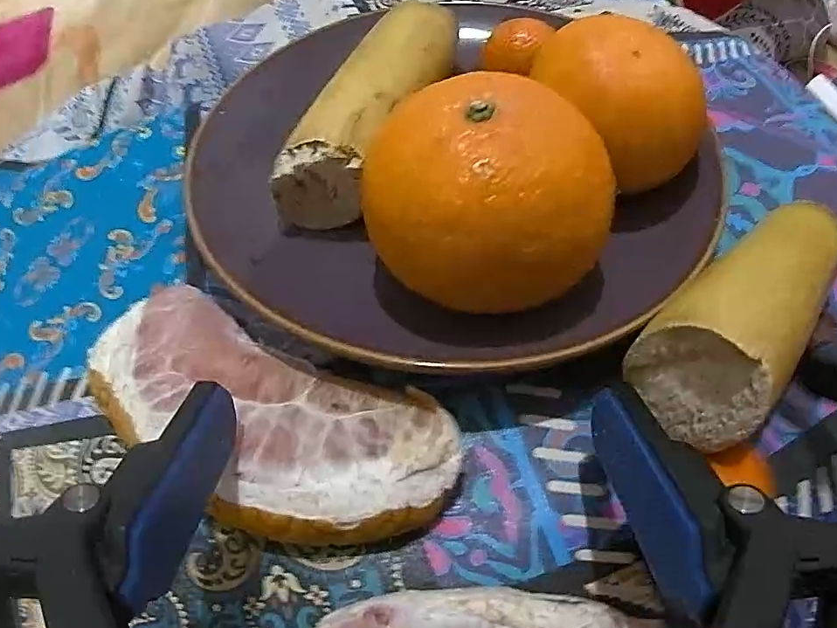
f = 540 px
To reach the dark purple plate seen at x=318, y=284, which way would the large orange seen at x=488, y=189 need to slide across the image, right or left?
Left.
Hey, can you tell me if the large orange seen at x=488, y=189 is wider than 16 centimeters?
No.
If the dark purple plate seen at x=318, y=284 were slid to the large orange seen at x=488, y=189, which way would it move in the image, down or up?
Up.
